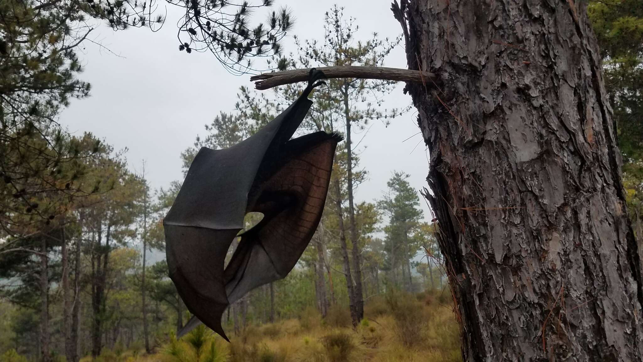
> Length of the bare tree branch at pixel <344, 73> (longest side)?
0.213 metres
